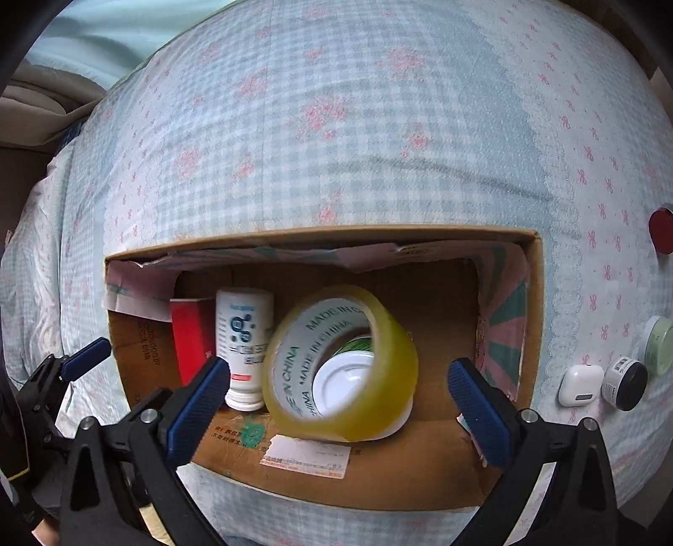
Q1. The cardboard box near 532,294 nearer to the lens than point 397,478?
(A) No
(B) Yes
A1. (B) Yes

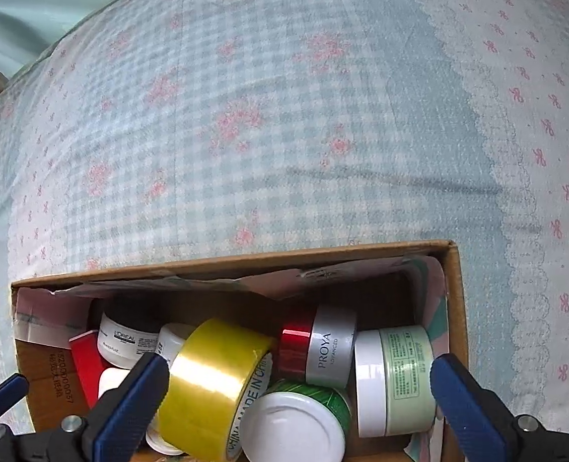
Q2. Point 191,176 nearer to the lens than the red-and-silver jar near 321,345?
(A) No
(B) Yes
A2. (A) No

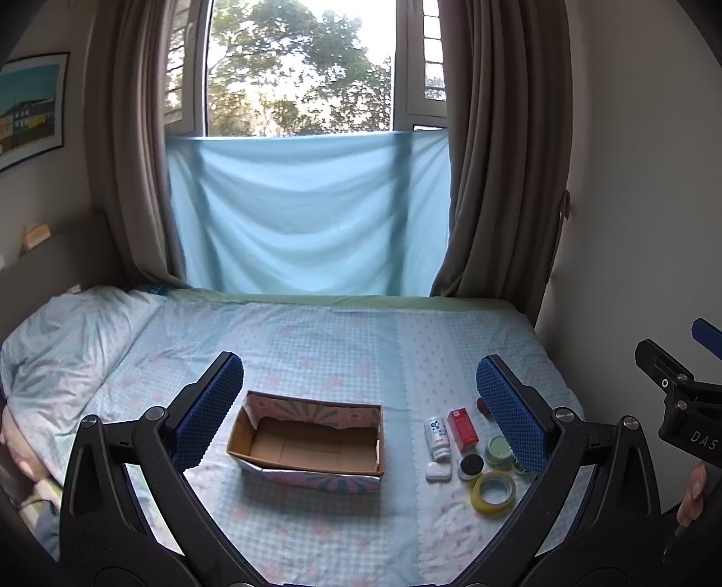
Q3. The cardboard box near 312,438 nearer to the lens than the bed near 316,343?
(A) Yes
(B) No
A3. (A) Yes

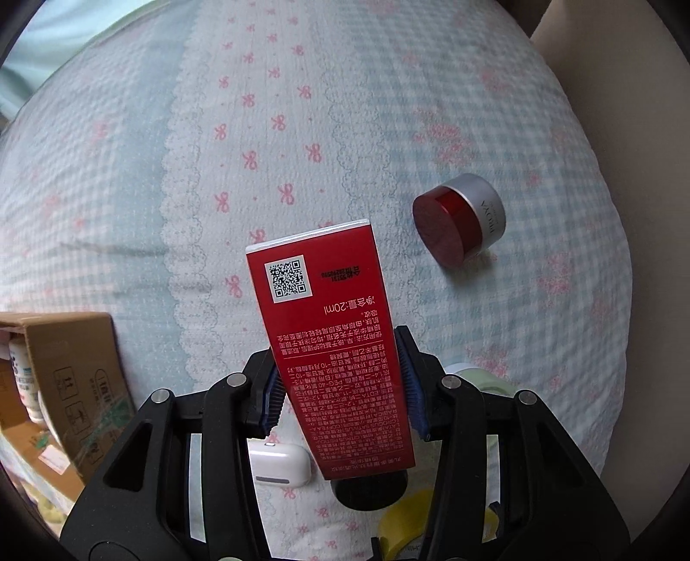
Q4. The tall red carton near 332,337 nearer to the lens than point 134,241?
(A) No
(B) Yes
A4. (B) Yes

